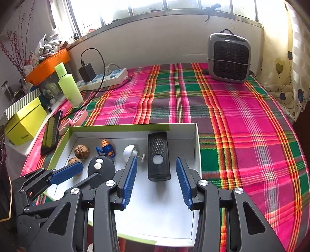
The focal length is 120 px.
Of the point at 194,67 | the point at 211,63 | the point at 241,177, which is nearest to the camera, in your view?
the point at 241,177

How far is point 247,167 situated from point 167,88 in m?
0.246

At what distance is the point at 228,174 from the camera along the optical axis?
13.3 cm

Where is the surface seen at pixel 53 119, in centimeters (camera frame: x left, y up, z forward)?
(33.2, 2.3, 29.8)

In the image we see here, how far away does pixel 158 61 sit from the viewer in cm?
47.8

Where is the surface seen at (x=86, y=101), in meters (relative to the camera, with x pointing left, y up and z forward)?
(0.223, 0.083, 0.348)

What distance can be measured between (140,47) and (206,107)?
40.6cm

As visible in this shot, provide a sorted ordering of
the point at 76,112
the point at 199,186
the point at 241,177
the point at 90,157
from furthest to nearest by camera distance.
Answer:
the point at 76,112 → the point at 90,157 → the point at 241,177 → the point at 199,186

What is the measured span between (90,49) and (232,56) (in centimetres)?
58.3

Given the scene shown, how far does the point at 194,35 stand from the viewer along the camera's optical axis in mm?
368

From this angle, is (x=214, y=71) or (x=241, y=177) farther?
(x=214, y=71)

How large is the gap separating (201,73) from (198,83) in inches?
2.74

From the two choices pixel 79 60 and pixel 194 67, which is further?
pixel 79 60

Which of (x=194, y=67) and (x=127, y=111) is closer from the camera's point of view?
(x=127, y=111)

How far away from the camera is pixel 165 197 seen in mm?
131

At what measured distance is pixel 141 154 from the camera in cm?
18.0

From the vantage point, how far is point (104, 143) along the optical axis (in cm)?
18.0

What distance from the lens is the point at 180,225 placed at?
10.4 cm

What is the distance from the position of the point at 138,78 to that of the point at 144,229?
38.1 centimetres

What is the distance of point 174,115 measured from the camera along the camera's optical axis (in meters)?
0.225

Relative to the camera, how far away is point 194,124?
0.516 feet

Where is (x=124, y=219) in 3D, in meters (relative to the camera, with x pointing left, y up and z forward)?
(0.039, -0.119, 0.118)

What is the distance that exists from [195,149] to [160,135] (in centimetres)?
5.2
